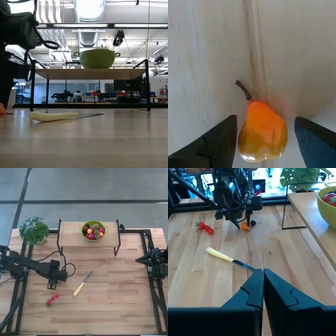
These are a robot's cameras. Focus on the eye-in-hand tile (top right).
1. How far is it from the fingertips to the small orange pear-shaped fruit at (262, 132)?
0.6 inches.
